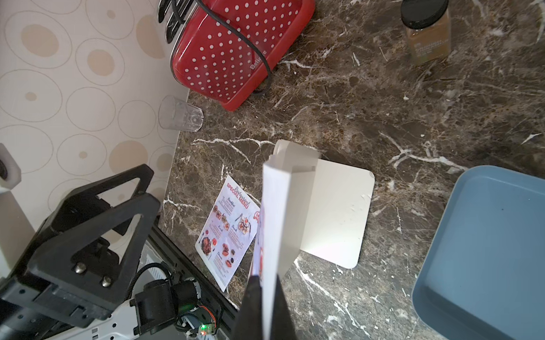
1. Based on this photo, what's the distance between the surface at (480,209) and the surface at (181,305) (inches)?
22.5
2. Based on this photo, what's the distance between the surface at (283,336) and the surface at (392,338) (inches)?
14.5
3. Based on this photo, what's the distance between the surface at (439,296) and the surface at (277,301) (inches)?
13.1
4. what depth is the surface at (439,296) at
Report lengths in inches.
12.4
